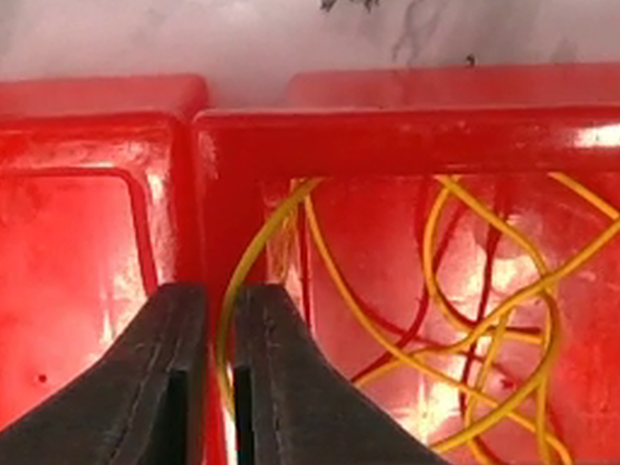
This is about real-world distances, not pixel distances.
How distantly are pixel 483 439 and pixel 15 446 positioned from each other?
18.5 cm

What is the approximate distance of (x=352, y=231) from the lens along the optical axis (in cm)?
23.3

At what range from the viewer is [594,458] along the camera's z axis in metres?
0.250

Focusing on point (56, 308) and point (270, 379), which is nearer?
point (270, 379)

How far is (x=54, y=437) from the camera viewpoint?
86 millimetres

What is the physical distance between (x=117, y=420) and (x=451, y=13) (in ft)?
0.495

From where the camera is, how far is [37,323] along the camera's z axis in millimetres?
248

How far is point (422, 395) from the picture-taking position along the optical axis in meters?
0.247

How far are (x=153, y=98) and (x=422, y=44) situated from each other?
0.064 metres

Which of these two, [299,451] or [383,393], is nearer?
[299,451]

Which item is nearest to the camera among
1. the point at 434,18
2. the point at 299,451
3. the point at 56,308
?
the point at 299,451

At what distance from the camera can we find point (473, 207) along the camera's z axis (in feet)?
0.731

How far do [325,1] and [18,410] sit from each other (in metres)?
0.137

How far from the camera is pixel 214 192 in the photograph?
0.477ft

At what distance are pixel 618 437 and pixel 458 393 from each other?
0.042m

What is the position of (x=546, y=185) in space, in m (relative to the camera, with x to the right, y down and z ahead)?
(0.055, -0.011, 0.224)

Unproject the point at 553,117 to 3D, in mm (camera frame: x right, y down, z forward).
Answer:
(36, -17, 141)

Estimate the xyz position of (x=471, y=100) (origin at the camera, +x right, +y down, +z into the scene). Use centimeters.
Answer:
(3.1, -2.5, 18.4)

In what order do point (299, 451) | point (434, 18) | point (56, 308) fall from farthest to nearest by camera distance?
1. point (56, 308)
2. point (434, 18)
3. point (299, 451)

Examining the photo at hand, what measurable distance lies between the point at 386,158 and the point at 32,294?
0.134 meters

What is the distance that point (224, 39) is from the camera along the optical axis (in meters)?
0.220

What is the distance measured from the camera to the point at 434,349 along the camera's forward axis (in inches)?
9.40
